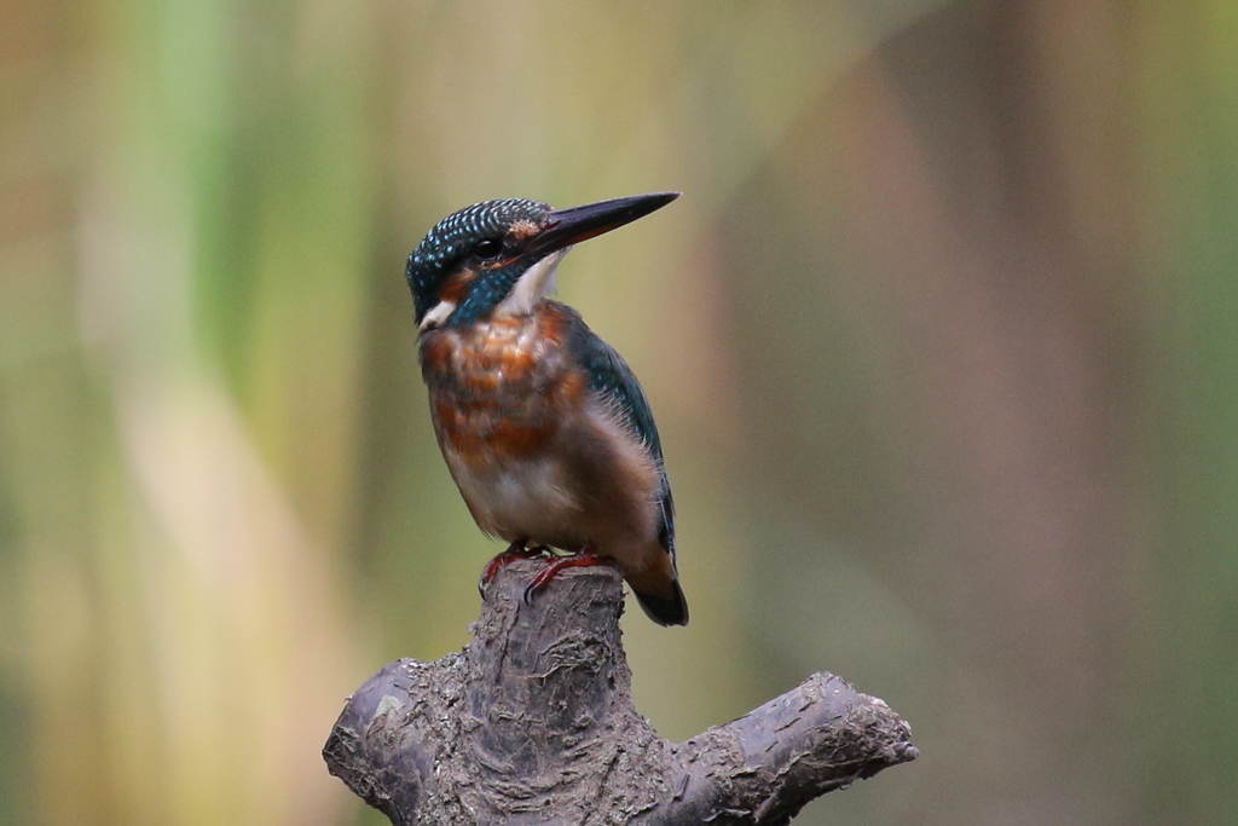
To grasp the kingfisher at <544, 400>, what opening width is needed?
4.8 centimetres.
